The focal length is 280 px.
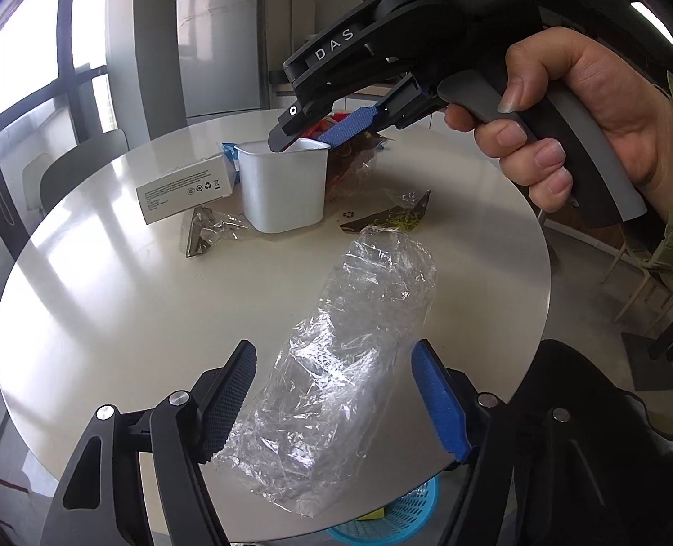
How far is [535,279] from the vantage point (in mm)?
167

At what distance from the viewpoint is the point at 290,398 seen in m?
0.11

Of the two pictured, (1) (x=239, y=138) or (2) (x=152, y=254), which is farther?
(1) (x=239, y=138)

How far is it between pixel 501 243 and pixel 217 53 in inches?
54.35

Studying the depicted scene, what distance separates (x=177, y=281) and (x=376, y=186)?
0.658 feet

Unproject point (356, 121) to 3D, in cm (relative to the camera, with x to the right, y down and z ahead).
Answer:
(1.8, -13.1, 21.3)

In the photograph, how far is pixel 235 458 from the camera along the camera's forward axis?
0.09 m

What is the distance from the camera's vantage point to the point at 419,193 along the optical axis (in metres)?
0.26

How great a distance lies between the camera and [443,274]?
17.0 centimetres

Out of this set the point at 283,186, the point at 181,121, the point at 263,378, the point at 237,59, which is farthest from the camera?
the point at 181,121

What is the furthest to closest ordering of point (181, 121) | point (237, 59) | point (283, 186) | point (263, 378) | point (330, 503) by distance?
point (181, 121)
point (237, 59)
point (283, 186)
point (263, 378)
point (330, 503)

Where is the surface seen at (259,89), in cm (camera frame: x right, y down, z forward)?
(-34.0, -82.4, 100.5)

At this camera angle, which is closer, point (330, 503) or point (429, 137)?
point (330, 503)

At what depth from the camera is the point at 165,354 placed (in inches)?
4.81

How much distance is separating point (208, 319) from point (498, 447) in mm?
145

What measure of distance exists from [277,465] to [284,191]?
0.16 meters

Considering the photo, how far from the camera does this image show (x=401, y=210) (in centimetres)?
23.2

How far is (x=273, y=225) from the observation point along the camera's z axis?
0.19 meters

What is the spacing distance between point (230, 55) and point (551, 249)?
200.8 centimetres

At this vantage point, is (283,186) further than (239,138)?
No

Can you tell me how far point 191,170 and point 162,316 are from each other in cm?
10.0

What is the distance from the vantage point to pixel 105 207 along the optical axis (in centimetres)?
26.0

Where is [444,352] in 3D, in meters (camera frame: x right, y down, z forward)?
(0.054, 0.039, 0.126)
